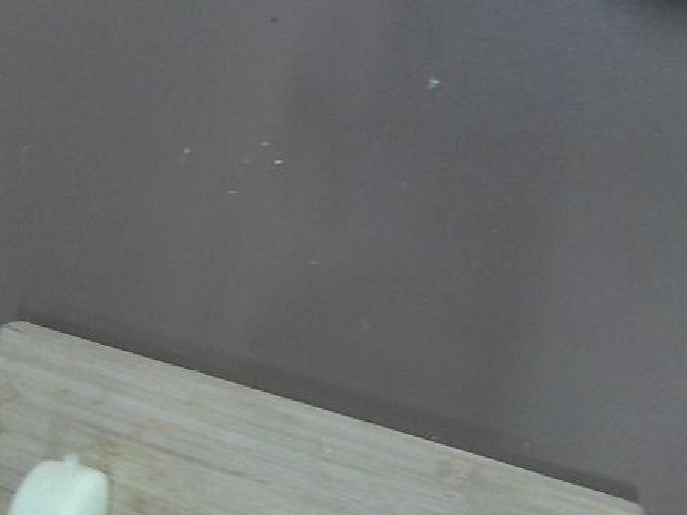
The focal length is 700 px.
Under 20cm from the camera, pixel (x=33, y=417)? Write 1 for yes and 0 for no.
0
how far away is pixel (x=669, y=438) from pixel (x=118, y=122)
Use centimetres.
31.9cm
At what distance from the camera does pixel (x=306, y=280) appear (centimetres)?
35.7cm
What's the depth to pixel (x=669, y=438) (centimetres)?
32.3cm
How far from the camera would you say pixel (x=433, y=329) is (centimetres)?
34.4cm
What's the camera's distance to pixel (x=553, y=118) (centimetres)?
33.2cm
Give the depth of pixel (x=118, y=122) relative to the camera. Use centimetres.
37.6cm
Estimate the camera's range to pixel (x=143, y=226). Use centimetres.
37.5cm
